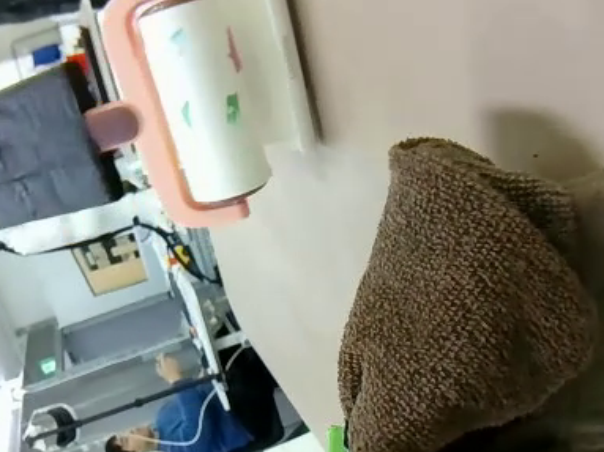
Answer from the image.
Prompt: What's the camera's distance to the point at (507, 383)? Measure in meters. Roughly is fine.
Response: 0.11 meters

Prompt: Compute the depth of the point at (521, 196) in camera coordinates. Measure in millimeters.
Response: 122 millimeters

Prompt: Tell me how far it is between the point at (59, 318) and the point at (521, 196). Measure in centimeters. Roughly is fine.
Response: 605 centimeters

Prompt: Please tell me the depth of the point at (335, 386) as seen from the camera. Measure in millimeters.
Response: 440 millimeters

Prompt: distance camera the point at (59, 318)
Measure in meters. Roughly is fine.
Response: 5.53 meters

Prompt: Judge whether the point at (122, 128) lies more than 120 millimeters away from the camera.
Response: yep

